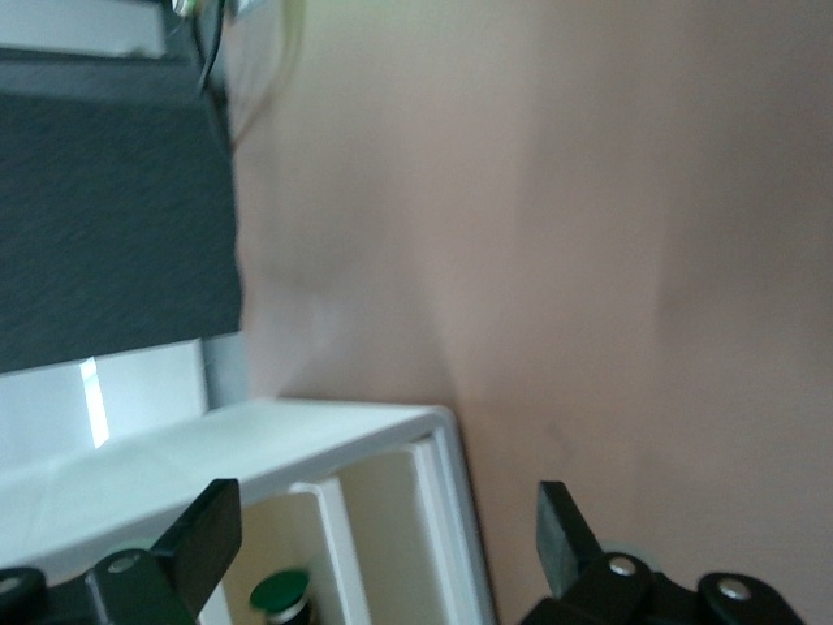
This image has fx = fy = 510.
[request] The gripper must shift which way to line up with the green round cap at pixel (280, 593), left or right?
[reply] Left
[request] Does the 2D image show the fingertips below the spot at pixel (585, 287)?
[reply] Yes
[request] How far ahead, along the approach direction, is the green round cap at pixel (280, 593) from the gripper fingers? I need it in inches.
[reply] 5.8 in
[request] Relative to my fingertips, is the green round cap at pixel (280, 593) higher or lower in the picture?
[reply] Lower
